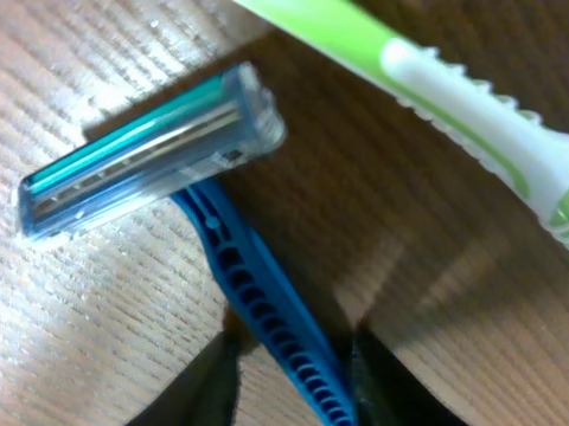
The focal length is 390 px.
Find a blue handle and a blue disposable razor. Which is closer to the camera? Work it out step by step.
Blue handle: pixel (250, 277), depth ≈ 7.6 cm
Blue disposable razor: pixel (216, 128), depth ≈ 5.3 cm
Compare the depths: 5.3 < 7.6
Closer to the camera: blue disposable razor
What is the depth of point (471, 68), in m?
0.06
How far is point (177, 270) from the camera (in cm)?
8.5
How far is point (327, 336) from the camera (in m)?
0.10
